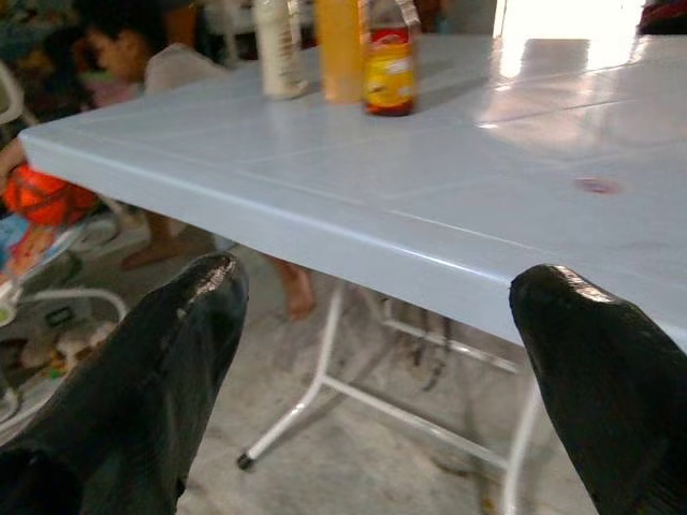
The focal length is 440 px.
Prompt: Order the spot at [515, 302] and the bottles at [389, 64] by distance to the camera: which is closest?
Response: Out of the spot at [515, 302] and the bottles at [389, 64], closest to the camera is the spot at [515, 302].

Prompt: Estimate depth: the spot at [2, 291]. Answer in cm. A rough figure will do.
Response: The estimated depth of the spot at [2, 291] from the camera is 94cm.

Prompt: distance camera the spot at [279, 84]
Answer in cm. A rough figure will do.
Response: The spot at [279, 84] has a depth from the camera of 52cm.

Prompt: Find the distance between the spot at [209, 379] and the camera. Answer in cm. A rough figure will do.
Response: The distance between the lens and the spot at [209, 379] is 8cm.

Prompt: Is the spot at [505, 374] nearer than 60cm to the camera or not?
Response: no

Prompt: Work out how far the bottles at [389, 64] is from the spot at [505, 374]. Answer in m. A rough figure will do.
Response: From the bottles at [389, 64] to the spot at [505, 374] it is 0.89m.

